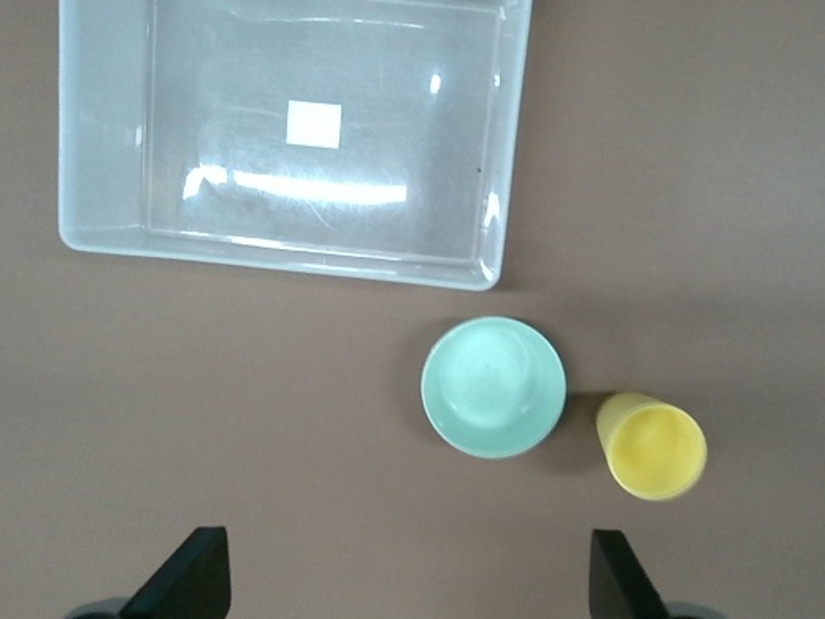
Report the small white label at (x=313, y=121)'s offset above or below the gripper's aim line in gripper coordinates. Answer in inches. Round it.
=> Move 8 inches up.
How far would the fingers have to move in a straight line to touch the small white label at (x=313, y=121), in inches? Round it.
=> It measures 17 inches.
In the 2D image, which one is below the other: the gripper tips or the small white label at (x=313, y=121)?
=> The gripper tips appear below the small white label at (x=313, y=121) in the 2D image.
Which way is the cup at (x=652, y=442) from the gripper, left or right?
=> The answer is right.
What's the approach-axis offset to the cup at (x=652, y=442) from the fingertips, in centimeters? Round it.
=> 35 centimeters ahead.
